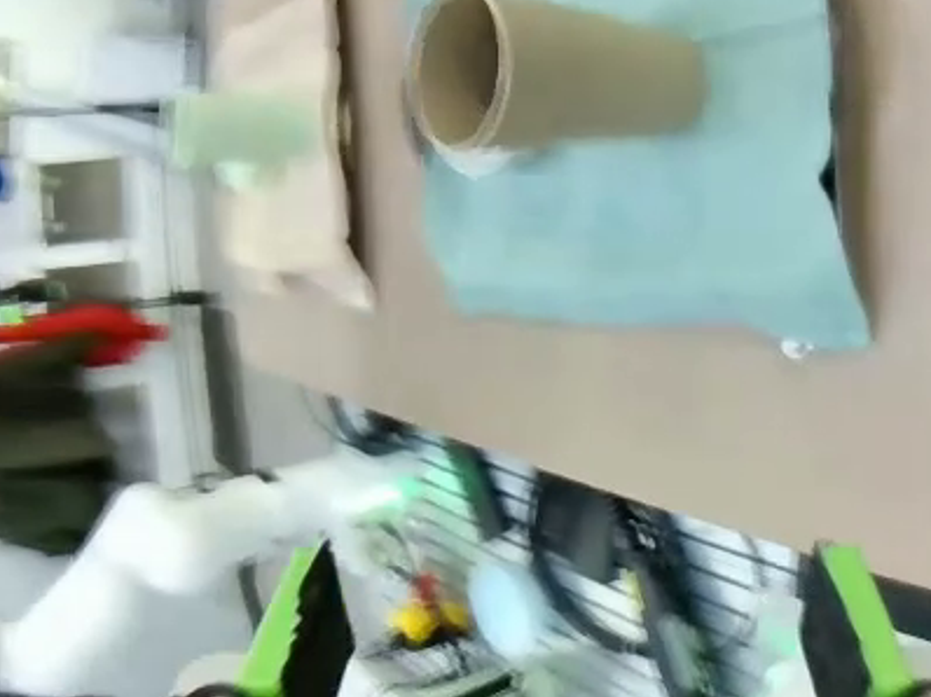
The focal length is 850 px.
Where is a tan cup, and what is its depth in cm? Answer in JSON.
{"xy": [513, 71], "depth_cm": 38.7}
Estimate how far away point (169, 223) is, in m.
4.150
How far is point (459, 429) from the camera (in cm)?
78.2
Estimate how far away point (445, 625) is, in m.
1.093
